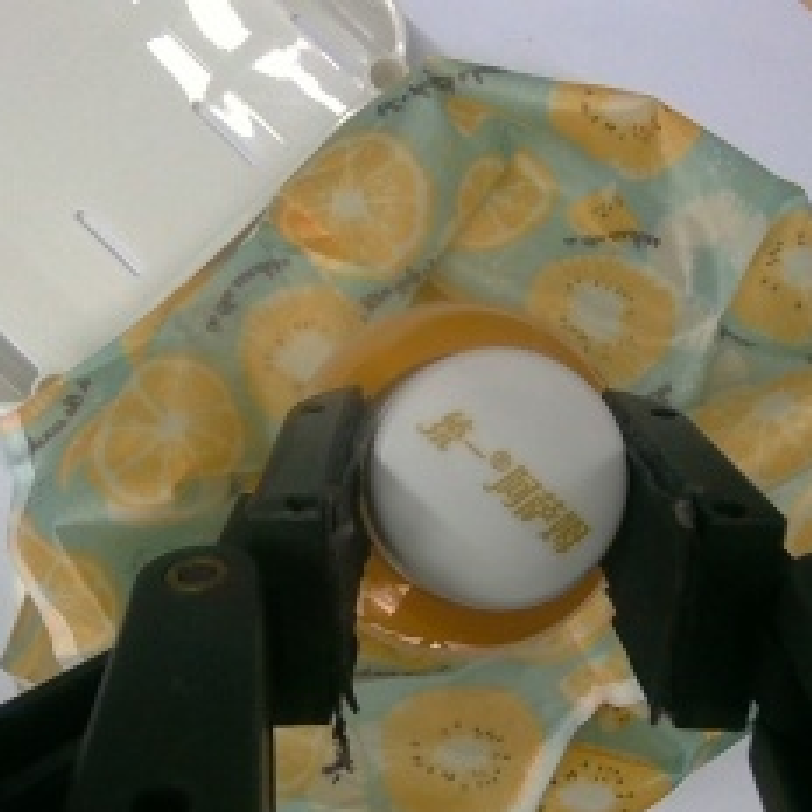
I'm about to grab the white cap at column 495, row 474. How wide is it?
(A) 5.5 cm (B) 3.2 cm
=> (B)
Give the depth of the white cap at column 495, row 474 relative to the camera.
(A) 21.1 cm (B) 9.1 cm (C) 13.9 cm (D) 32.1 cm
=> (B)
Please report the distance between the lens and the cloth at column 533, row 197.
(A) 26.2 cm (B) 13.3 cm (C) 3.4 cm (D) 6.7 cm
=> (A)
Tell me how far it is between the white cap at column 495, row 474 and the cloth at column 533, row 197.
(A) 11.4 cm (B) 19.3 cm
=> (B)
